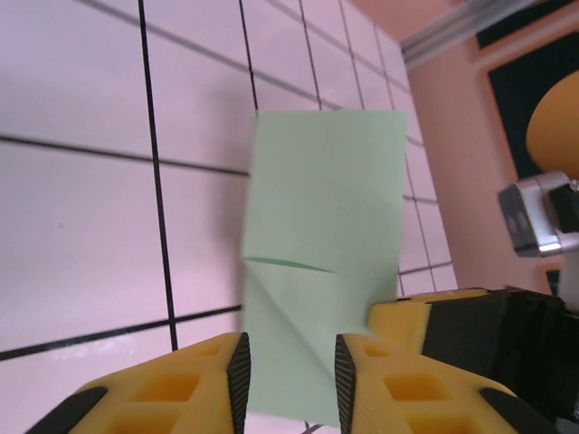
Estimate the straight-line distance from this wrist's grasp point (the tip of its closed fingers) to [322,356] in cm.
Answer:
13.6

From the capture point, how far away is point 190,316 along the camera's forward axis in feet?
0.719

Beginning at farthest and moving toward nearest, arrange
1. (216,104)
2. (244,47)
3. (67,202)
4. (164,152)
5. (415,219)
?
(415,219)
(244,47)
(216,104)
(164,152)
(67,202)

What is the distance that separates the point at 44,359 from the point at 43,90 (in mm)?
136

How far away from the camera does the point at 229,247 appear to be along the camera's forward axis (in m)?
0.254

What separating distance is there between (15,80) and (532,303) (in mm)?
276

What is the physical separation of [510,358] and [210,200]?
19.7cm

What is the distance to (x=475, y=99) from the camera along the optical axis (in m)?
0.617

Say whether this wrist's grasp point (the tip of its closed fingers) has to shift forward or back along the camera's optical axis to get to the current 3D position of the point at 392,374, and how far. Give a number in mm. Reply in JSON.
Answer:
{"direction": "back", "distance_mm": 25}

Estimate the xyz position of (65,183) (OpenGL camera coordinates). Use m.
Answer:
(-0.116, 0.018, -0.185)

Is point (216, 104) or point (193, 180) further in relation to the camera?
point (216, 104)

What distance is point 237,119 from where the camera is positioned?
0.290 metres

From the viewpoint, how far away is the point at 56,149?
186 mm

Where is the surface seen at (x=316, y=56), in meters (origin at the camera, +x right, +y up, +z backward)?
(0.033, 0.188, -0.412)

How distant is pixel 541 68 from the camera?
22.17 inches

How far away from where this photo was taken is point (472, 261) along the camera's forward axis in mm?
602

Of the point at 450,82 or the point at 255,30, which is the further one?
the point at 450,82

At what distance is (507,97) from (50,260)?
675 mm

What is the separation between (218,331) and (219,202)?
89mm

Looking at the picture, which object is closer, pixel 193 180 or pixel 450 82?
pixel 193 180

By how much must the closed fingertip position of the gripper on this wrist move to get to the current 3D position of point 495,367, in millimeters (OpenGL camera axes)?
(95, -35, -71)

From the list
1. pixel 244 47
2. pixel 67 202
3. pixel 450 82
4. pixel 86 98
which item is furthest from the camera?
pixel 450 82

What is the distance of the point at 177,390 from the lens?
0.071 meters

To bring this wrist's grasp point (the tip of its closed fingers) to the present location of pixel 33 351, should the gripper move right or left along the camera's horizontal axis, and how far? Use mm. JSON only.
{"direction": "left", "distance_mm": 116}

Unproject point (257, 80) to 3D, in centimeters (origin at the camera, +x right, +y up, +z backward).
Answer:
(-2.7, 12.5, -32.1)

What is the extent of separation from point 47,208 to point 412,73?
2.233ft

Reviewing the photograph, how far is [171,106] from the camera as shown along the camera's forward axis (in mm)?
246
